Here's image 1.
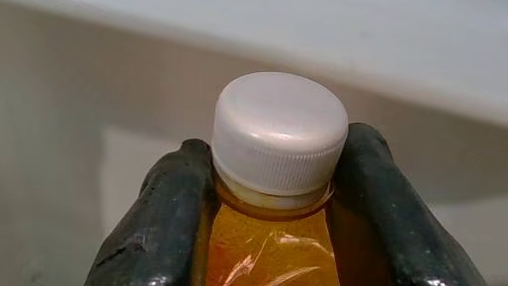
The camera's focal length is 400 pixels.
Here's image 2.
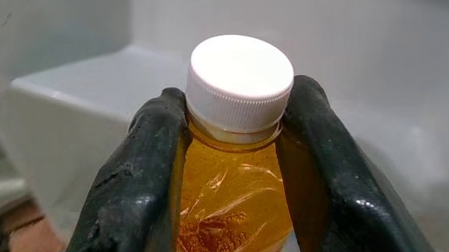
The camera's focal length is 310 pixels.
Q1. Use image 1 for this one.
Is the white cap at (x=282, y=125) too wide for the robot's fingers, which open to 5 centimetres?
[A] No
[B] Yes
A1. A

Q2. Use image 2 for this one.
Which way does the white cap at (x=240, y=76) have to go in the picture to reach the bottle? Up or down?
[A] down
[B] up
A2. A

